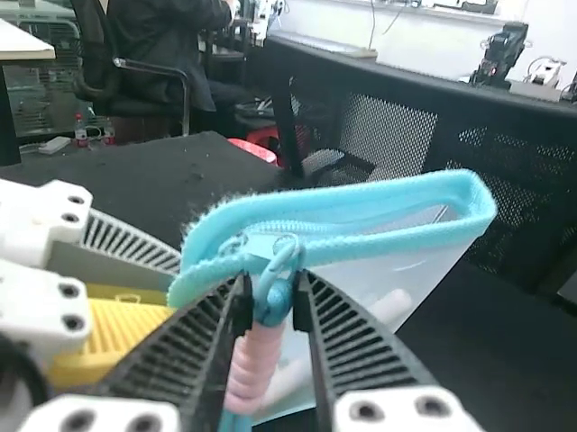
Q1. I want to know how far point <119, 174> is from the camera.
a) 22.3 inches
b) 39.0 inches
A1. a

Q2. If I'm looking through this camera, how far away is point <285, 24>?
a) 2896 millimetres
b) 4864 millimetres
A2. a

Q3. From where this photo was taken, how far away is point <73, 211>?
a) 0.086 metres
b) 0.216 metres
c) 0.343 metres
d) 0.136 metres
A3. d

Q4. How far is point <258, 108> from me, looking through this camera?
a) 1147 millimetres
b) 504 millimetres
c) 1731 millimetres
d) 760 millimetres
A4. c

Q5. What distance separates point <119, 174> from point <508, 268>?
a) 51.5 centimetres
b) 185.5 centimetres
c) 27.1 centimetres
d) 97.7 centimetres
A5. a

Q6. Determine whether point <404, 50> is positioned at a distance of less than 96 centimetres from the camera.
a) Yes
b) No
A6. b

